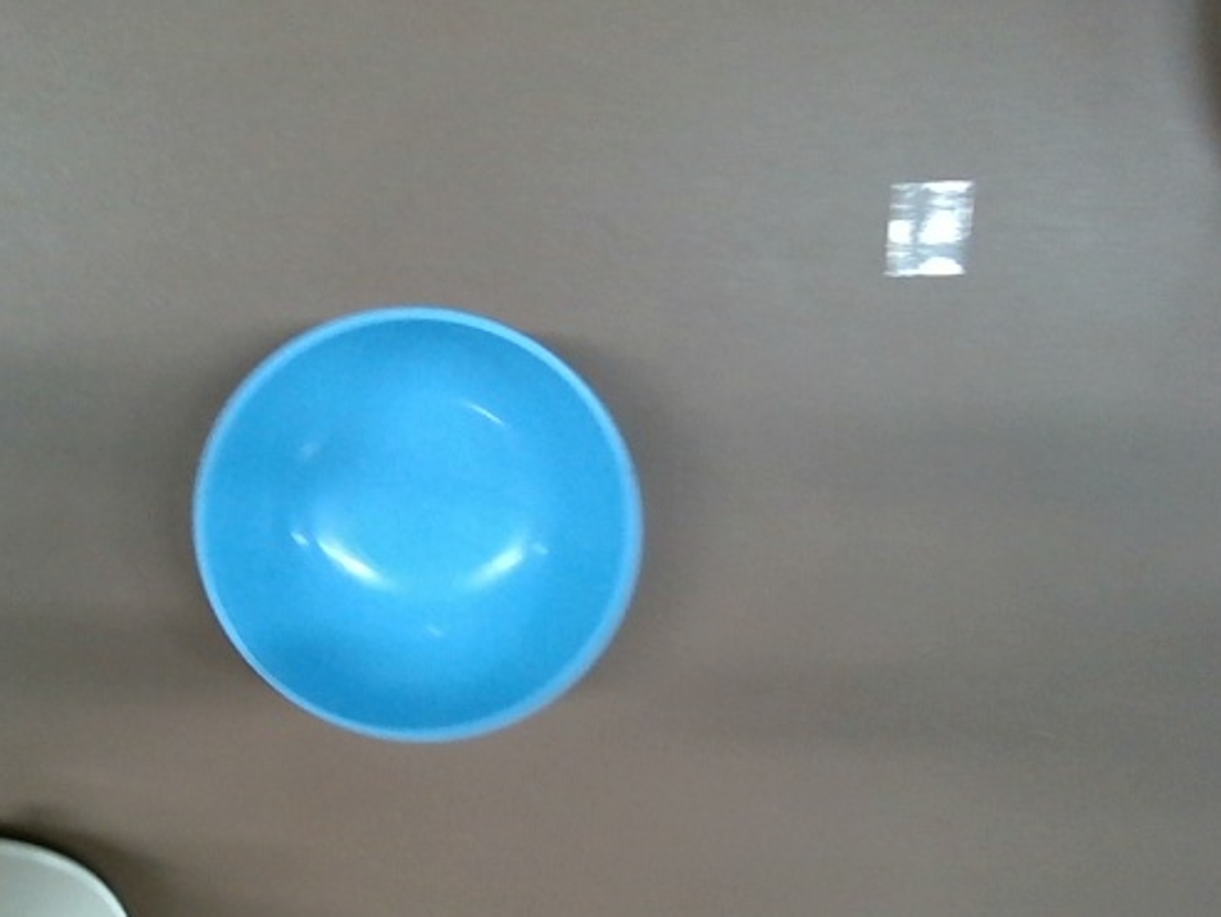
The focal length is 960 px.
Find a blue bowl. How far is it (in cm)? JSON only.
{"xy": [416, 520], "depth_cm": 33.3}
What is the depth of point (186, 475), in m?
0.341
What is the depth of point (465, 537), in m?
0.334
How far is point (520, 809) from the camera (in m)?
0.382
